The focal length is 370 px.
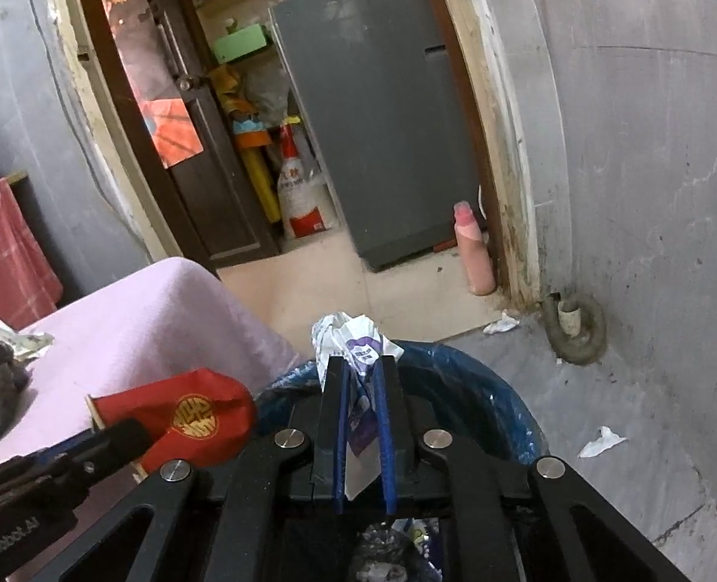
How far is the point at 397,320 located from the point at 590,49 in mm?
756

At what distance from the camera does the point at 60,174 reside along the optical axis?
53.9 centimetres

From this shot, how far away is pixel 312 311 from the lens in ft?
3.616

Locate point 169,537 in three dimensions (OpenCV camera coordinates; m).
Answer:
(-0.033, 0.045, 0.048)

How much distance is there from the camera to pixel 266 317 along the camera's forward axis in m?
1.153

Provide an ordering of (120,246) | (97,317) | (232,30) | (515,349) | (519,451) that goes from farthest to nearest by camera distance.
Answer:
(232,30)
(515,349)
(120,246)
(97,317)
(519,451)

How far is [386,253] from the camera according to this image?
111.8 cm

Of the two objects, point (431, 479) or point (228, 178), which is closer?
point (431, 479)

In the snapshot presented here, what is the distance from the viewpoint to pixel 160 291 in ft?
0.965

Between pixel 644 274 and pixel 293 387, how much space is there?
1.799ft

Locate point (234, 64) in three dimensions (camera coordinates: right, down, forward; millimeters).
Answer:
(-583, -1057, 1417)

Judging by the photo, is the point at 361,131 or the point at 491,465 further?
the point at 361,131

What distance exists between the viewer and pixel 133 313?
0.880 feet

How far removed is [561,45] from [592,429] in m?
0.658

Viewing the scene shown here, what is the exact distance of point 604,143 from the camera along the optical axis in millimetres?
458

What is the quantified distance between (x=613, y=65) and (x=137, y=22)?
158.7cm

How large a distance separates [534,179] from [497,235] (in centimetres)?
17.6

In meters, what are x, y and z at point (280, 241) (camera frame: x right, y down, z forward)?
(-0.342, -0.218, 1.593)

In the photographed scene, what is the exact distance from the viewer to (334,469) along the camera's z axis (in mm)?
72

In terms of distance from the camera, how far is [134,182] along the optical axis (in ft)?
1.961

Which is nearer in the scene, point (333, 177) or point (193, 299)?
point (193, 299)

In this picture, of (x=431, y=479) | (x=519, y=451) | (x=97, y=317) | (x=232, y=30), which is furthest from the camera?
(x=232, y=30)

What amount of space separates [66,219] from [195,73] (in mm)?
876
